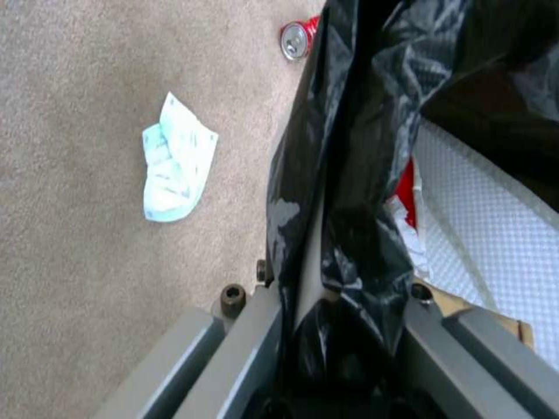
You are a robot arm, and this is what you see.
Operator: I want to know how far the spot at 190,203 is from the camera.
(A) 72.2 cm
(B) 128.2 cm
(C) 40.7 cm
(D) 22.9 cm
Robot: C
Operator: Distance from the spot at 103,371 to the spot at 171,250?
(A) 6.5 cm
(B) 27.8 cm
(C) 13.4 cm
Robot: C
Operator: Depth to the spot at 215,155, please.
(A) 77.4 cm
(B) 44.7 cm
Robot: B
